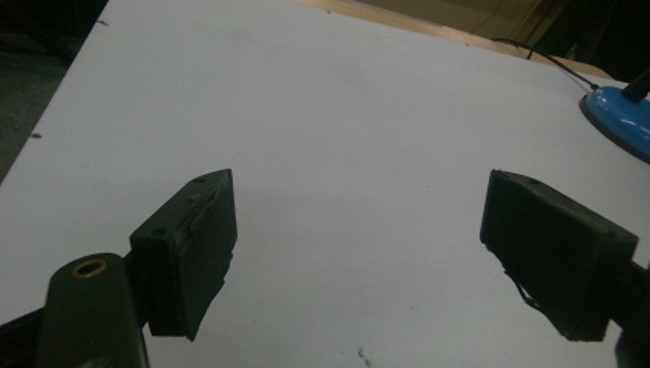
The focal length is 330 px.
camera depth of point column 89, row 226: 14.8 cm
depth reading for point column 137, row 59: 23.8 cm
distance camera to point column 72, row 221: 14.7 cm
